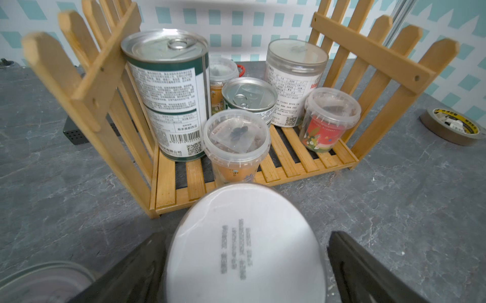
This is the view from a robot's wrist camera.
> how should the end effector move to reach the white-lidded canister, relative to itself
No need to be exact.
left by 0 cm / down by 0 cm / back by 1 cm
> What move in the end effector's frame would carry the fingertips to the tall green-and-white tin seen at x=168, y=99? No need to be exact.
left by 7 cm / up by 5 cm / forward by 9 cm
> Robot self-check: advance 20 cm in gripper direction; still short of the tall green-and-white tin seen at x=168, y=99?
no
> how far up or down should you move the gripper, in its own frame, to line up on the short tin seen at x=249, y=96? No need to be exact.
up by 4 cm
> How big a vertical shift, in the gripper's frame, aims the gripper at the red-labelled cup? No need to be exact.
up by 3 cm
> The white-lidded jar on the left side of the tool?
no
